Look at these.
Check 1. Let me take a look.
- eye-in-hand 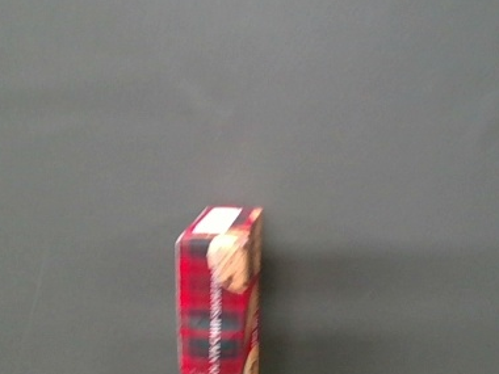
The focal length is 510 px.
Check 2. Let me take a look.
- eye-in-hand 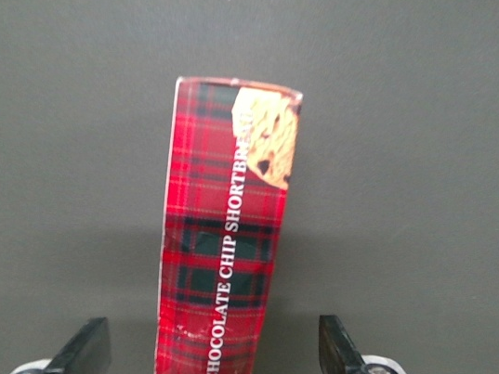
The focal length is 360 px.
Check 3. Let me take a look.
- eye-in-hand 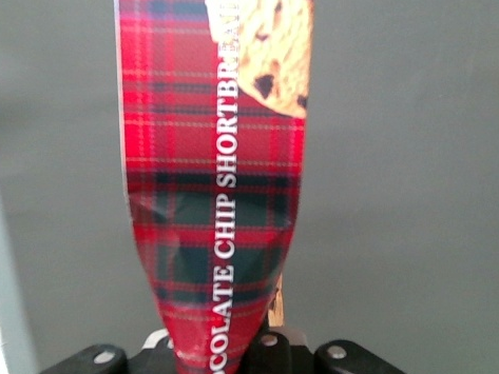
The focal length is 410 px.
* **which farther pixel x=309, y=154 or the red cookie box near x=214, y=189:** pixel x=309, y=154
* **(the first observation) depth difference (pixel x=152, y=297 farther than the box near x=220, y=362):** 9 cm
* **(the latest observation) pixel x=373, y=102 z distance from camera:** 41 cm
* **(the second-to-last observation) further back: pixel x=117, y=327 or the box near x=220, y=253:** pixel x=117, y=327
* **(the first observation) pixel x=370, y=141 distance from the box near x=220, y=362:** 19 cm
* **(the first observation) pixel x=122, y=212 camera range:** 39 cm
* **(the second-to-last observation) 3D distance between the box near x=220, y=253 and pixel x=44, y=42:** 15 cm
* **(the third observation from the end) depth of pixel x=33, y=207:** 40 cm
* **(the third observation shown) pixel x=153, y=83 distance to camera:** 8 cm
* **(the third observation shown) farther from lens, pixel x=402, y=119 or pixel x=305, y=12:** pixel x=402, y=119
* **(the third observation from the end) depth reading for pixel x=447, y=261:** 38 cm
